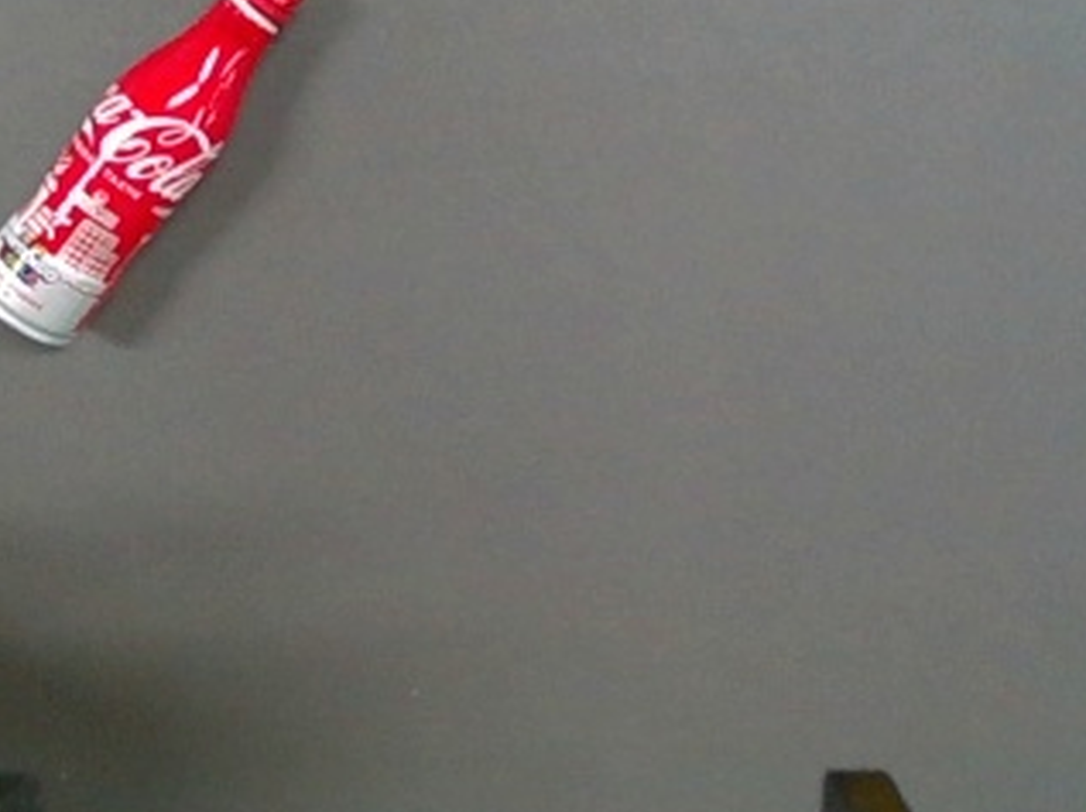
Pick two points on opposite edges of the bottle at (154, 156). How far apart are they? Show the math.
Real span ≈ 5.1 cm
Edge pixels: (92, 108), (192, 186)
Span in pixels = √((192 - 92)² + (186 - 108)²) = 127 px
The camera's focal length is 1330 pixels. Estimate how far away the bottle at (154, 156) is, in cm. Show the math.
Distance from the camera = focal length · real span / span in pixels = 1330 · 5.1 / 127 = 53.4 cm
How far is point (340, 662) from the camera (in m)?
0.63
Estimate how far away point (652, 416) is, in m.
0.61
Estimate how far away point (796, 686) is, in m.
0.64
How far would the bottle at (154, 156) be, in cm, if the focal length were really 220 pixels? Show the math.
Distance from the camera = focal length · real span / span in pixels = 220 · 5.1 / 127 = 8.8 cm
